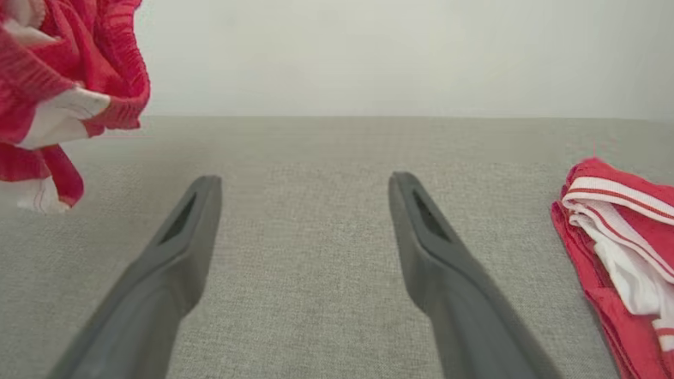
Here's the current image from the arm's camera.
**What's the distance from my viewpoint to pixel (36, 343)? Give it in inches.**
Around 8.9 in.

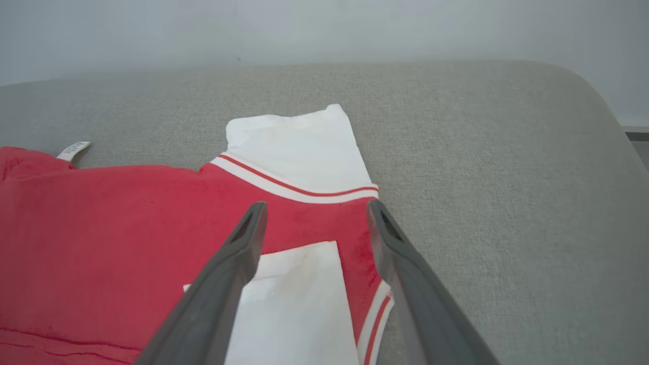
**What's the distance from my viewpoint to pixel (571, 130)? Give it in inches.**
Around 10.0 in.

